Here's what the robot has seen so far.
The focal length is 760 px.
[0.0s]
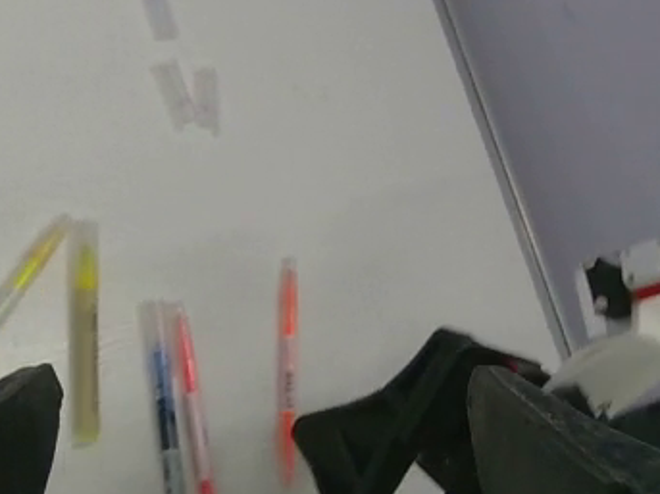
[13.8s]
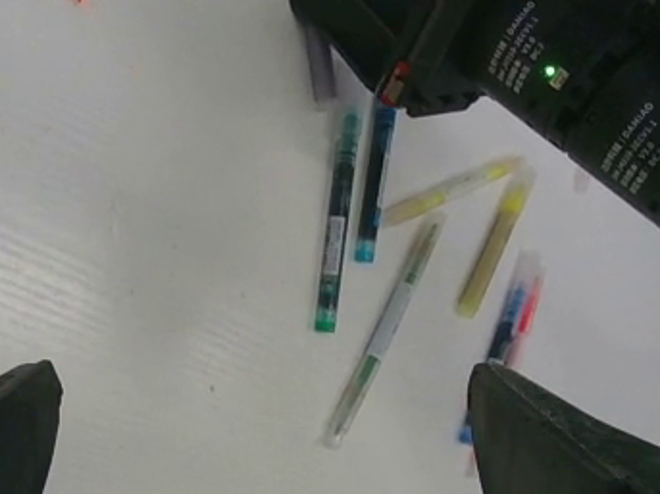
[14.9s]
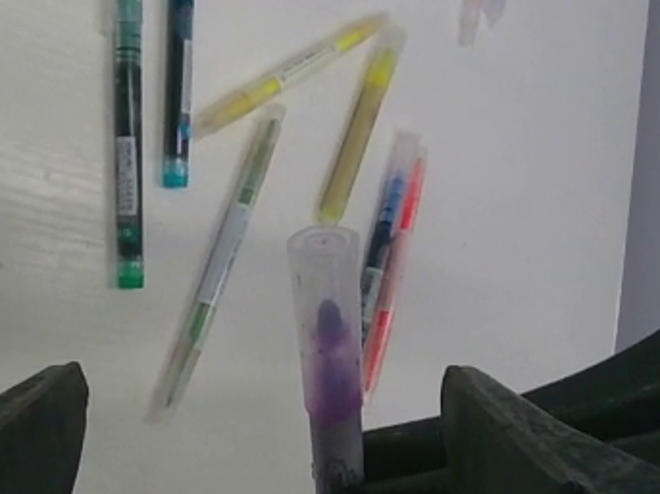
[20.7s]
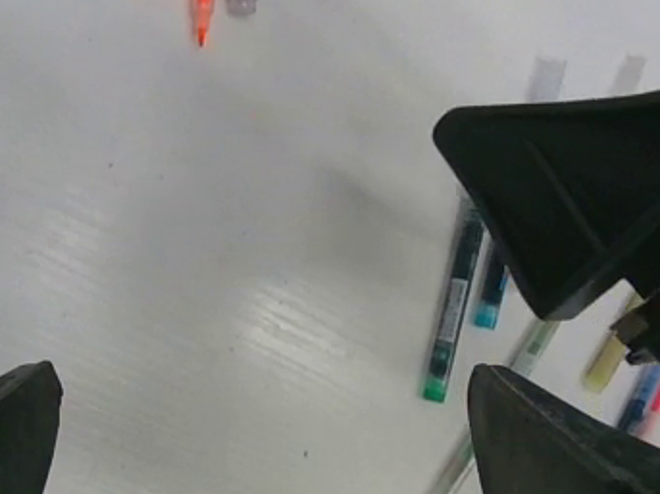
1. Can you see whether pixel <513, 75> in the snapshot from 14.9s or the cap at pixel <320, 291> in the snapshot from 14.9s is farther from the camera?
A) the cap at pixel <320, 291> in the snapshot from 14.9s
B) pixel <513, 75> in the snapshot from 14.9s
B)
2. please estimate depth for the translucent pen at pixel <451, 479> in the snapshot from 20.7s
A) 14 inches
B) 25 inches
A)
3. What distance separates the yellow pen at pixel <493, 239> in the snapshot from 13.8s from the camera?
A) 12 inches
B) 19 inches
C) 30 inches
B)
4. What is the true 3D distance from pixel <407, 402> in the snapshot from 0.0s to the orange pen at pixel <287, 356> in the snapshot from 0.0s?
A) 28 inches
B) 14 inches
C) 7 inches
C)
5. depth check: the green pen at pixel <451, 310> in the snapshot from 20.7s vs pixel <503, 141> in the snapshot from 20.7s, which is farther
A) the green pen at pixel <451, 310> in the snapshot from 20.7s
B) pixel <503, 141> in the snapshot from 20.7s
A)
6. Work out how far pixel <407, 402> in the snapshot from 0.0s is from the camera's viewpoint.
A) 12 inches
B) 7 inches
A)
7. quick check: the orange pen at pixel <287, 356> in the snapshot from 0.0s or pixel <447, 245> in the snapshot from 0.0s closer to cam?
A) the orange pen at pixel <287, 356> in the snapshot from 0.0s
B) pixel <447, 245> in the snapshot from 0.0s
A)
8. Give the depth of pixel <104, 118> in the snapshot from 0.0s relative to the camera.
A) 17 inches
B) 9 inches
A)
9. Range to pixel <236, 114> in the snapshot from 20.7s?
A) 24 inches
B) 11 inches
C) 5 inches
B)
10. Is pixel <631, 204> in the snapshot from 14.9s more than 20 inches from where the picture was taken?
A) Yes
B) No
A)
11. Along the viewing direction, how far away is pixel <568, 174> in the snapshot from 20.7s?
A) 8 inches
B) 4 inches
A)
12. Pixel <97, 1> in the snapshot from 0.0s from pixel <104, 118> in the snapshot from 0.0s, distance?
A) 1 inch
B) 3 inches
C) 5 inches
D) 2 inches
B)
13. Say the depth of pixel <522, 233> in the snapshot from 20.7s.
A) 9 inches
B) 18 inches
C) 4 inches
A)
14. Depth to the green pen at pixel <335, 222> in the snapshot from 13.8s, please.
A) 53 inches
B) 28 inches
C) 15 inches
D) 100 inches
C)
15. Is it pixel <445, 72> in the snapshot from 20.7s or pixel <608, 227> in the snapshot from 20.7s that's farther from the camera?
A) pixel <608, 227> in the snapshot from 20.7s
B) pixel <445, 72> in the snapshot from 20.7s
B)
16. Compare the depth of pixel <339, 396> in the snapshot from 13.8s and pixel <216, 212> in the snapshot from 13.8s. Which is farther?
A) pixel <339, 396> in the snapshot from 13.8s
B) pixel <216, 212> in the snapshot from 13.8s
A)
